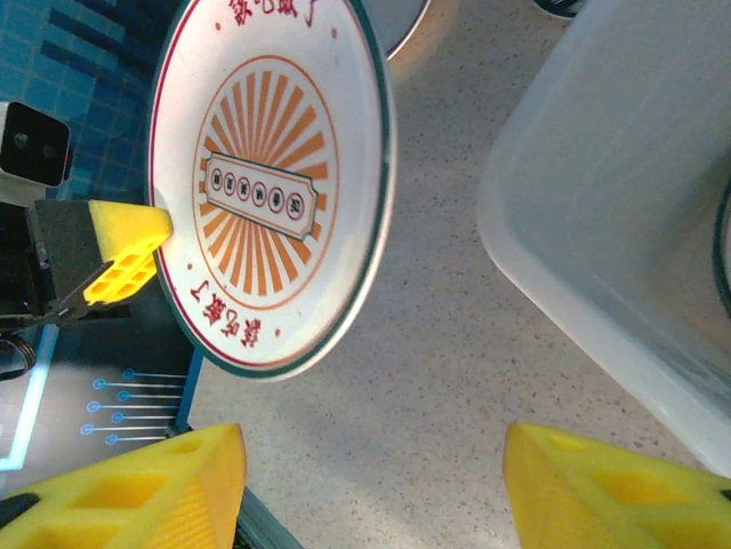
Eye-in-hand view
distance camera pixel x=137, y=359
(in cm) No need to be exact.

71

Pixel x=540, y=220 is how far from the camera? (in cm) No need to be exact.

18

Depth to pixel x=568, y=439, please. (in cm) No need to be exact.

8

